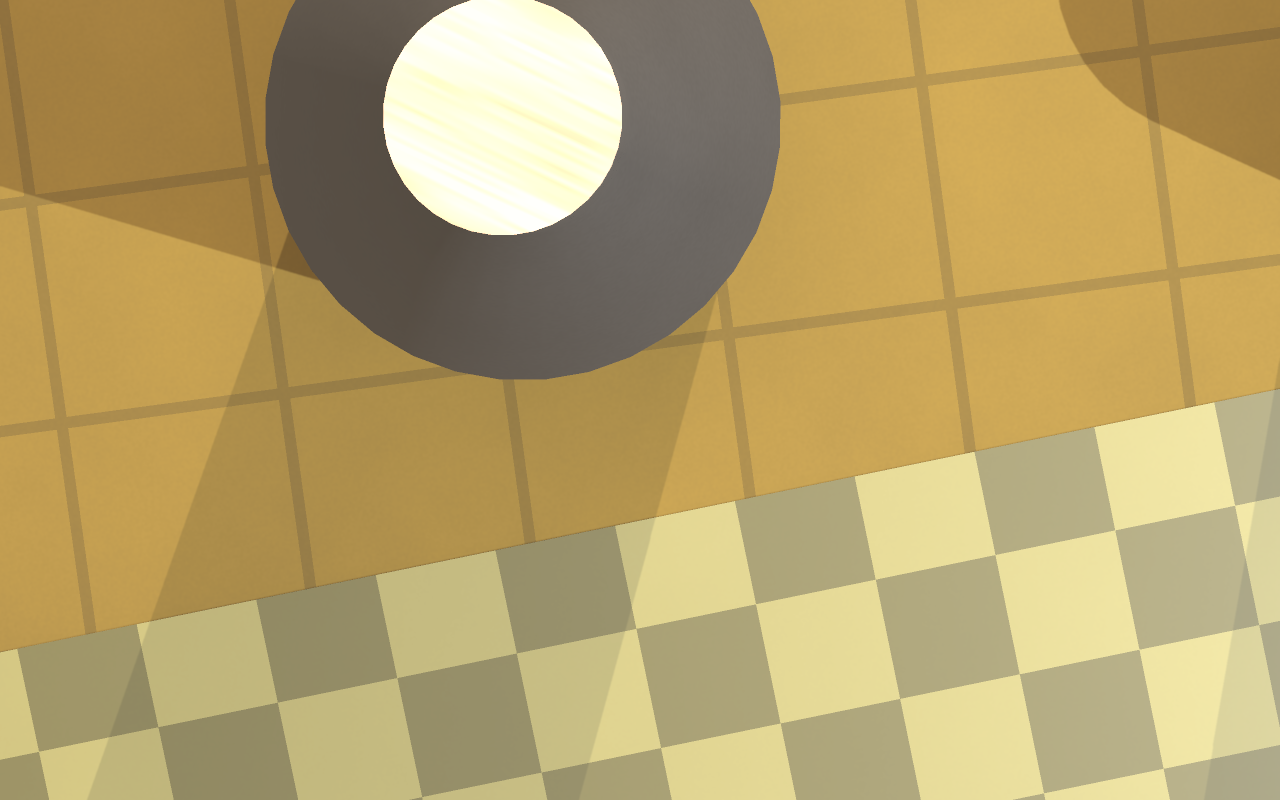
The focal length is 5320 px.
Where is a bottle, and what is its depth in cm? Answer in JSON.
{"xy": [519, 162], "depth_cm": 66.8}
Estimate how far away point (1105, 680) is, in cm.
97.3
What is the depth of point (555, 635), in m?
0.973
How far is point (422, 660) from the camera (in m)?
0.973
